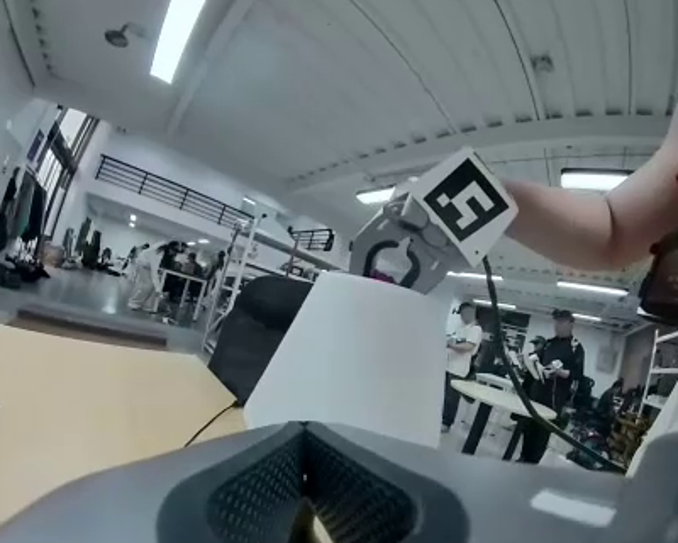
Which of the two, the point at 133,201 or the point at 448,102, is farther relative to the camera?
the point at 133,201

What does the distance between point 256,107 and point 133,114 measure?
1.68m

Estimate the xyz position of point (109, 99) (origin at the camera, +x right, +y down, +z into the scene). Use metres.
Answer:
(-2.637, -2.200, 2.054)

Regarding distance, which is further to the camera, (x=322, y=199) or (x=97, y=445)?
(x=322, y=199)

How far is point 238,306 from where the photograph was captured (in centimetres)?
90.1

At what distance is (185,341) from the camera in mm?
2959

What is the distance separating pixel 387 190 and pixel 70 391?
3.02 m

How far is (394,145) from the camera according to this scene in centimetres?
258.5

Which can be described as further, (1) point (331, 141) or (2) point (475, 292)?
(2) point (475, 292)

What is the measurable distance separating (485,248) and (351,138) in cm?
280.2

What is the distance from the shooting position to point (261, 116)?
2.48m

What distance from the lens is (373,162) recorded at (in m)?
2.82

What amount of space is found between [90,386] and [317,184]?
341.3 cm

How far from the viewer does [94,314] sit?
2.06 m

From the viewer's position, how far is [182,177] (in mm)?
4572

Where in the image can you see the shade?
(360, 365)

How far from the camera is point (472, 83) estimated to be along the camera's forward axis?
63.33 inches

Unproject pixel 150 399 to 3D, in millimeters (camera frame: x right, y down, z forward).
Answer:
(-442, 301, 458)
